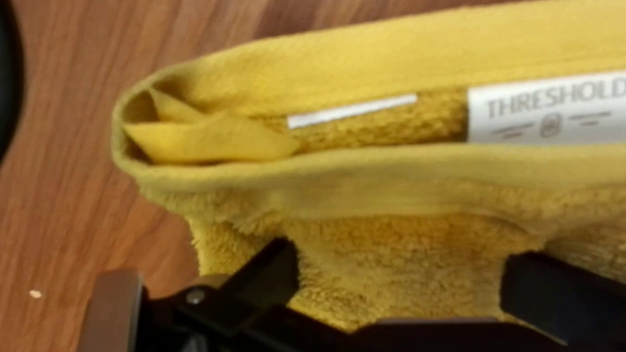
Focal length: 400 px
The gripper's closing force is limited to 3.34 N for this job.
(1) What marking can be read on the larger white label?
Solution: The word THRESHOLD
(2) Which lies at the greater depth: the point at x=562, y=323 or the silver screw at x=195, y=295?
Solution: silver screw at x=195, y=295
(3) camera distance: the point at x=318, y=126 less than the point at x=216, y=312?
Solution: no
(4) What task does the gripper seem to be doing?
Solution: Handling a piece of fabric
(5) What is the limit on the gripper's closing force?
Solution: 3.34 N
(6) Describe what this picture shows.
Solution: A folded yellow towel with white labels lies on a brown wooden surface, with dark gripper fingers at the bottom of the view.
